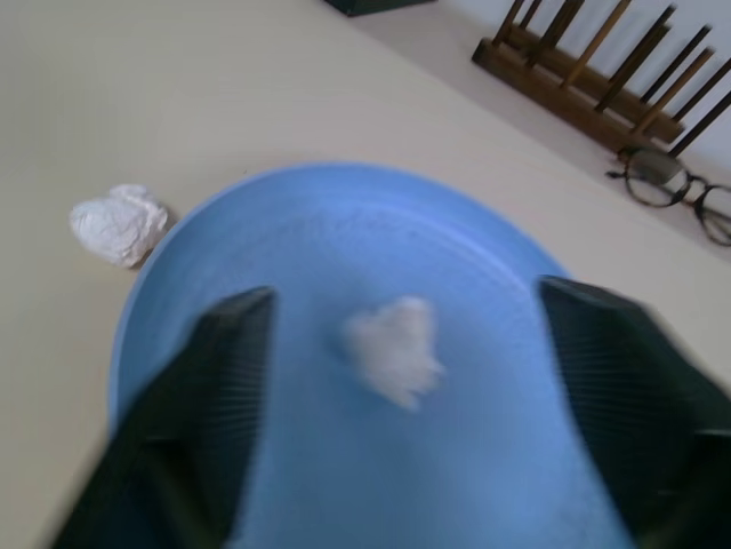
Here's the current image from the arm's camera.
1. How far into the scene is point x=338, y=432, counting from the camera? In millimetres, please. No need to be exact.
About 151 millimeters from the camera.
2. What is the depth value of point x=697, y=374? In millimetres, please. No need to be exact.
Depth: 65 millimeters.
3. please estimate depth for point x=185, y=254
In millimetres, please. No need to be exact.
Maybe 161 millimeters.
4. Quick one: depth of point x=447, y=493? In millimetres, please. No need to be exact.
Maybe 151 millimeters.
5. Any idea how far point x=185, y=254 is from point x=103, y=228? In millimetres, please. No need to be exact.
Around 35 millimeters.
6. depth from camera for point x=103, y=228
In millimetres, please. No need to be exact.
Close to 166 millimeters.
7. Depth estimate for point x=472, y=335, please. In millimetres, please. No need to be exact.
That's 199 millimeters.
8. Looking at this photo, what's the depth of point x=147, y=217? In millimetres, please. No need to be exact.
172 millimeters.
